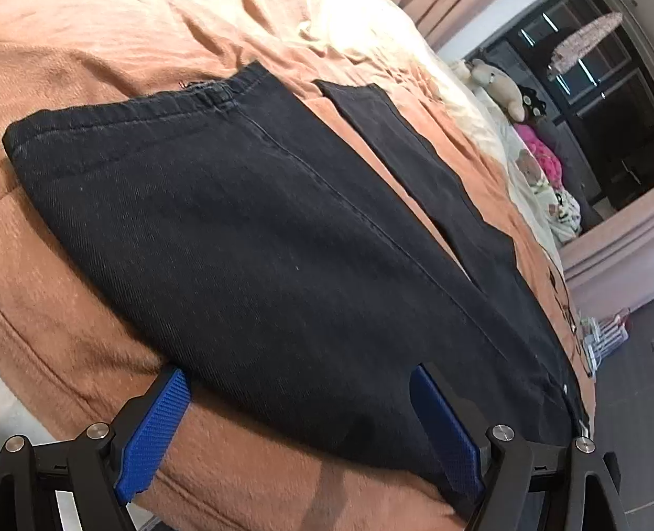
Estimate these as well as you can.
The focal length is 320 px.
**Question:** How far away does the spot at (399, 308) sit from the point where this was shot? Measure in cm.
**Answer:** Roughly 19.9 cm.

**Question:** Find the real distance, not the image one, between the spot at (327, 259) and the spot at (399, 308). Measure in cm.
**Answer:** The distance is about 5.9 cm.

**Question:** So how much further back is the spot at (394, 370) than the spot at (391, 457), then? Measure in cm.
**Answer:** 3.3 cm more distance.

**Question:** Where along the depth axis is the spot at (327, 259), counting from the camera? Measure in cm.
**Answer:** It's about 17.6 cm away.

